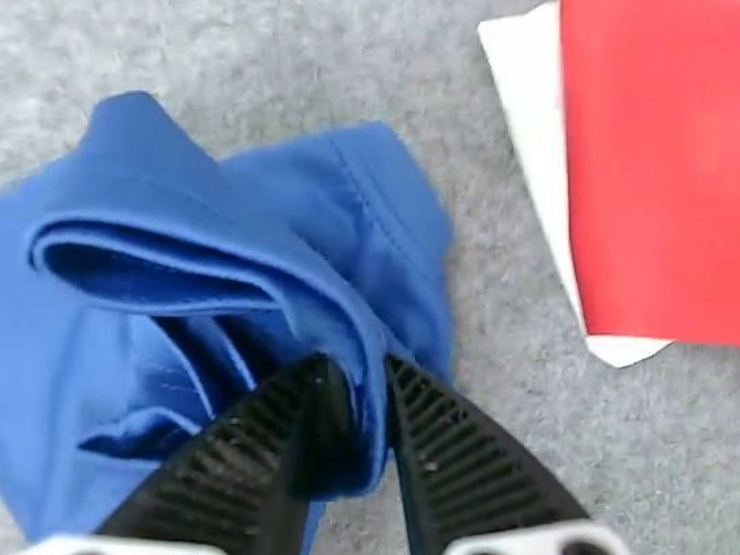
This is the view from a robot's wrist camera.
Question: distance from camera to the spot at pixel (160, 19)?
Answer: ~9.1 inches

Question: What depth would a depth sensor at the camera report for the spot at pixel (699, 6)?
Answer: ~9.4 inches

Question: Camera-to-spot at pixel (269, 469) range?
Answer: ~3.7 inches

